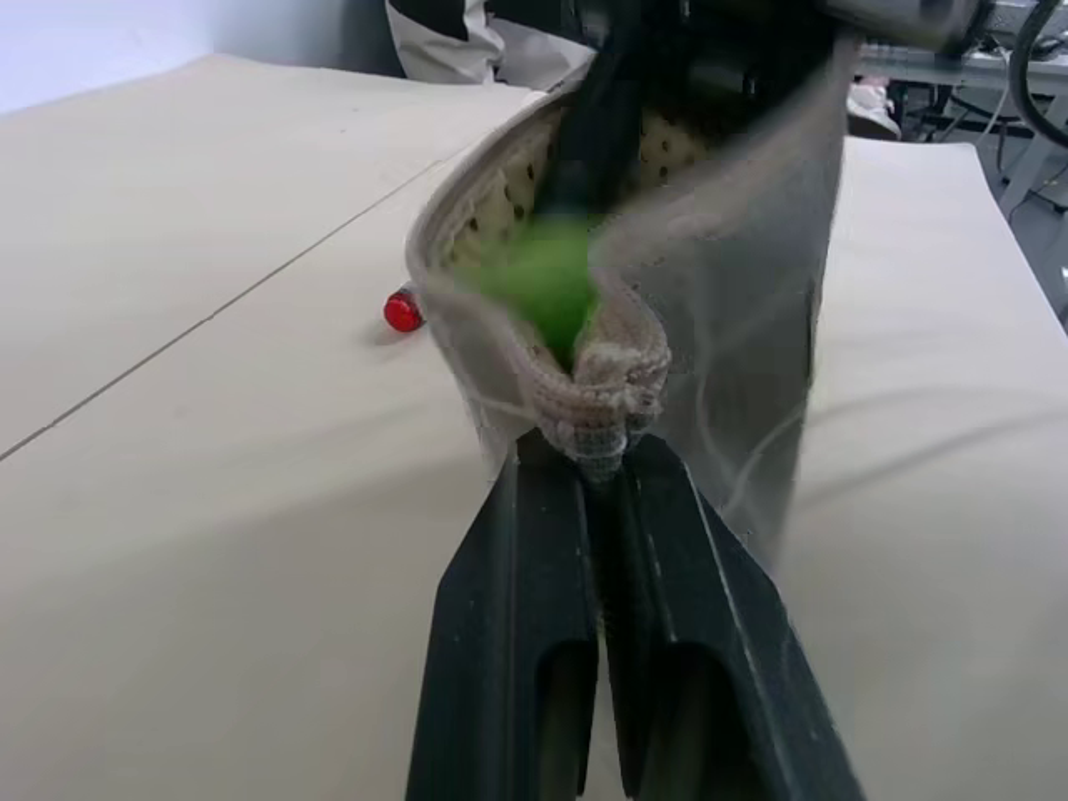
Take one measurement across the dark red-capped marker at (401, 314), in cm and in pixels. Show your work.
True size ≈ 1.8 cm
Opposite edges: (394, 292), (408, 331)
Apparent size = √((408 - 394)² + (331 - 292)²) = 41 px
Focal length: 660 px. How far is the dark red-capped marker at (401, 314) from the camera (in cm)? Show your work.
Distance from the camera = focal length × true size / apparent size = 660 × 1.8 / 41 = 29.0 cm
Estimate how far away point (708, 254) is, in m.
0.101
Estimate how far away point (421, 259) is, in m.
0.126
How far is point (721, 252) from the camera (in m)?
0.104
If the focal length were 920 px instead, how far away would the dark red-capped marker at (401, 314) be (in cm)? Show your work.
Distance from the camera = focal length × true size / apparent size = 920 × 1.8 / 41 = 40.4 cm
